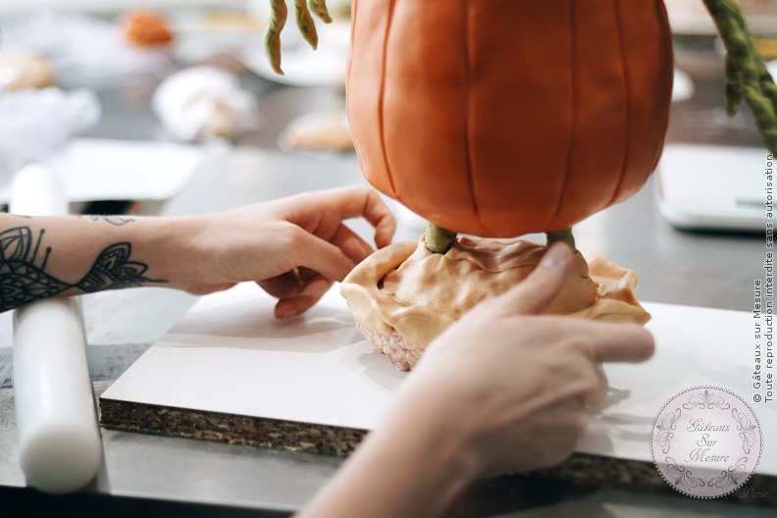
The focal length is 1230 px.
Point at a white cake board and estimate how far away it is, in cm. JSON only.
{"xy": [367, 382], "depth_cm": 90.7}
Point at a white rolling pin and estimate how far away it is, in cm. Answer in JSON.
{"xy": [53, 369], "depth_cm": 86.0}
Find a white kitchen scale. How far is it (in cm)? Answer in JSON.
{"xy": [715, 187], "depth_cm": 132.3}
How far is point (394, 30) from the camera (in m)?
0.839
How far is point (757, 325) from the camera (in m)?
1.004
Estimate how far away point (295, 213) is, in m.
1.027
